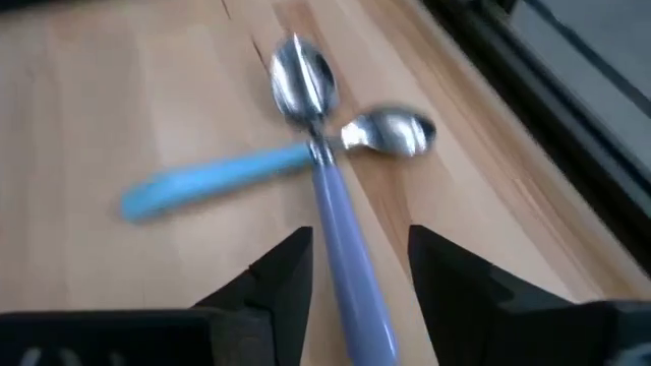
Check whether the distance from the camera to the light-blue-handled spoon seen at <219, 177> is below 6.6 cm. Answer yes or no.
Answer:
no
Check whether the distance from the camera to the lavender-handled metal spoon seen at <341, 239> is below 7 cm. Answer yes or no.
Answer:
no
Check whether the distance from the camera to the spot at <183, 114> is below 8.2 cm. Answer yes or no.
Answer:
no
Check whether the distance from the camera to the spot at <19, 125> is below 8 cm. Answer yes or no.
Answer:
no
